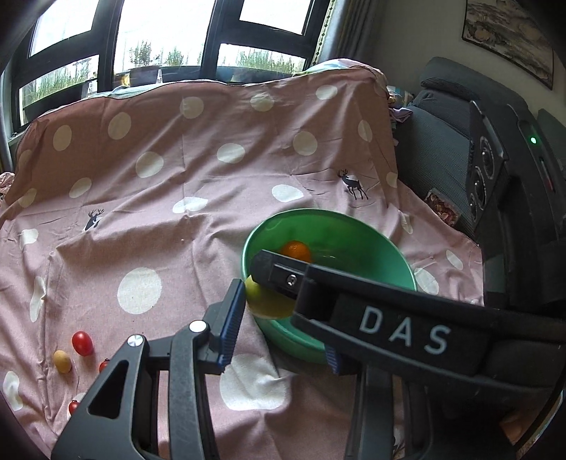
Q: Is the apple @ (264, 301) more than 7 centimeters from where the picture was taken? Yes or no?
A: yes
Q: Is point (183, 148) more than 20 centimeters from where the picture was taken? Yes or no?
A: yes
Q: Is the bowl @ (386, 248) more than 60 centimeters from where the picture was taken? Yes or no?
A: no
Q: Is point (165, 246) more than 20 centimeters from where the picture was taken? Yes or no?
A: yes
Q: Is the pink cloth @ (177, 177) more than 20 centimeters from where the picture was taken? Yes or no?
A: yes
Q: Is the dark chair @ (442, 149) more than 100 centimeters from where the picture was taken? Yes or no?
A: no
